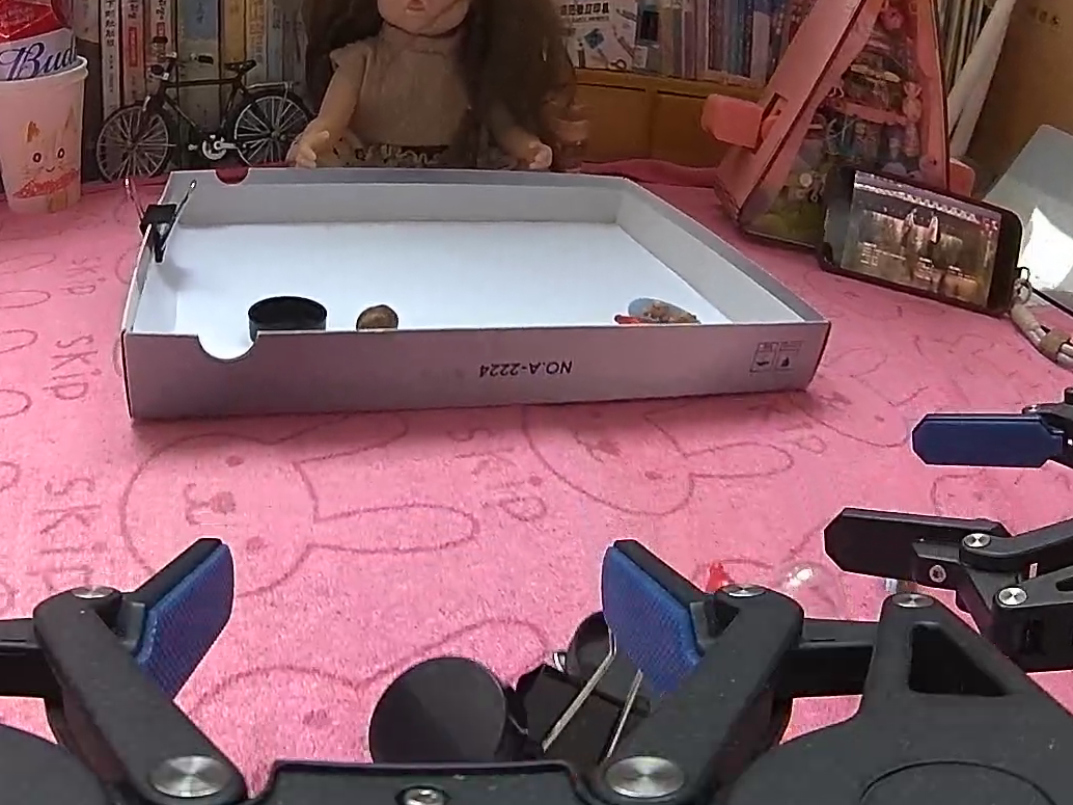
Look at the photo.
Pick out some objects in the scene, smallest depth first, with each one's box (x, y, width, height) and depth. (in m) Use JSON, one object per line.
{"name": "black round cap", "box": [368, 658, 156, 106], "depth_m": 0.151}
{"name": "black round cap", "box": [248, 296, 80, 45], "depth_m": 0.334}
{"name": "black binder clip", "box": [127, 179, 68, 85], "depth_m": 0.363}
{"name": "smartphone", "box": [819, 166, 204, 149], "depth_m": 0.479}
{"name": "black toy bicycle", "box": [95, 36, 217, 145], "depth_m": 0.544}

